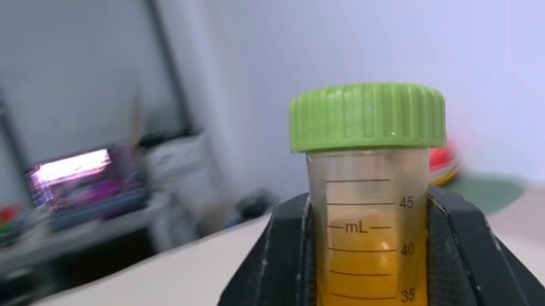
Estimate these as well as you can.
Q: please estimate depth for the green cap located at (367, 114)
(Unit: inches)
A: It's 2.9 in away.
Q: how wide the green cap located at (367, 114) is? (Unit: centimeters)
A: 1.1 cm wide.
